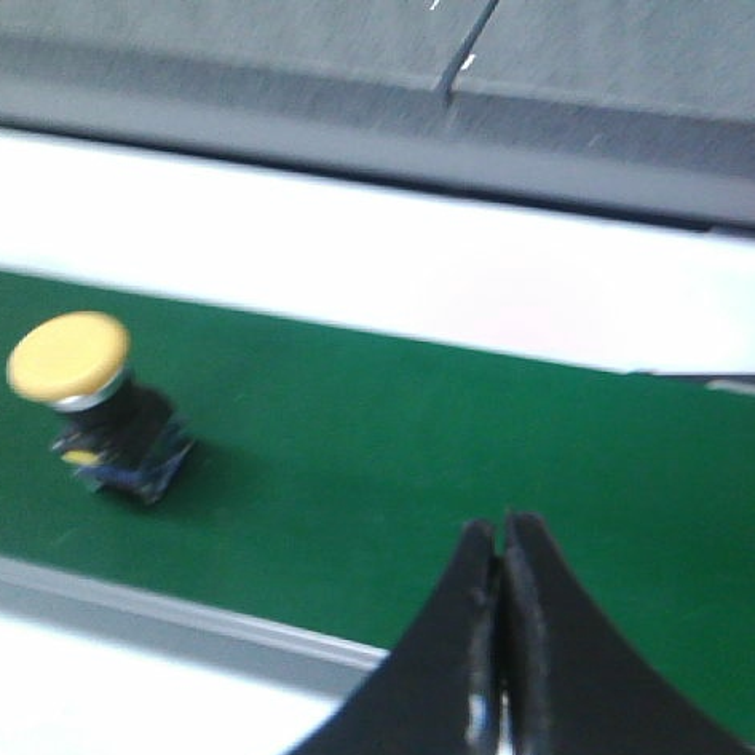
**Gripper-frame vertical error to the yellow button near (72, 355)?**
down: 2.3 cm

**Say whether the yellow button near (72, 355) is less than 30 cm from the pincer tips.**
yes

